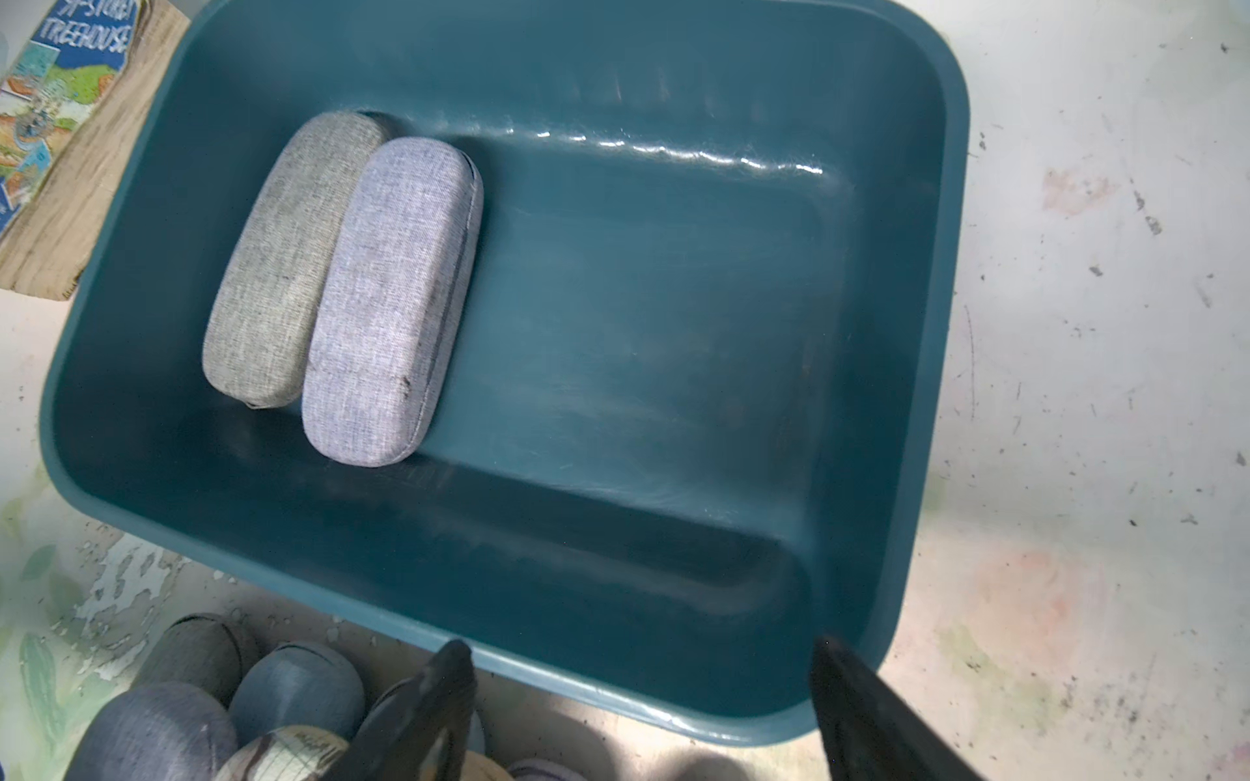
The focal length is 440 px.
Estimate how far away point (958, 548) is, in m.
0.192
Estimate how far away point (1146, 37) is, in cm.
21.6
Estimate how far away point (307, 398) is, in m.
0.213
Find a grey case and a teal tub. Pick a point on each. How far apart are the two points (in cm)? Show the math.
Grey case: at (397, 283), depth ≈ 20.9 cm
Teal tub: at (648, 508), depth ≈ 21.2 cm
Difference across the image ≈ 15.7 cm
Depth difference = 21.2 - 20.9 = 0.3 cm
Straight-line distance = √(difference across the image² + depth difference²) = √(15.7² + 0.3²) = 15.7 cm
